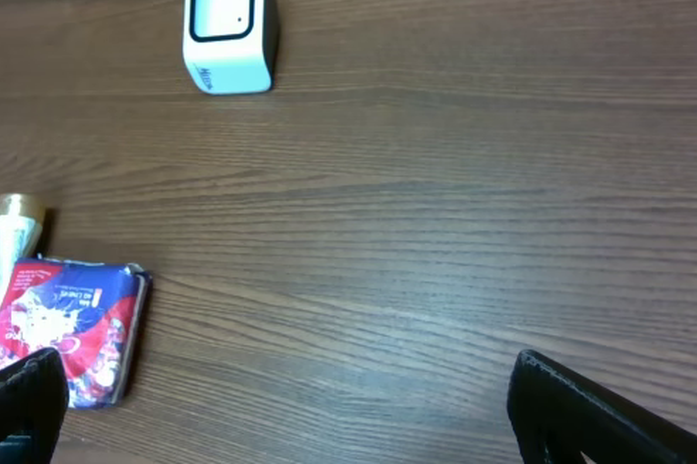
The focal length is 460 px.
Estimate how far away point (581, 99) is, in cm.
41.1
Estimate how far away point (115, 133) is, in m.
0.548
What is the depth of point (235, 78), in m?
0.491
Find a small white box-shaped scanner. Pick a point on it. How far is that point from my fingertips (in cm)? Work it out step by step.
Where the fingertips would meet: at (283, 375), depth ≈ 9.5 cm
Small white box-shaped scanner: at (230, 37), depth ≈ 46.5 cm
Forward = object depth - fingertip depth = 46.5 - 9.5 = 37.0 cm
Right of the fingertips ≈ -5.5 cm
Down from the fingertips ≈ -20.7 cm
Distance = √(forward² + right² + down²) = √(37.0² + (-5.5)² + (-20.7)²) = 42.8 cm
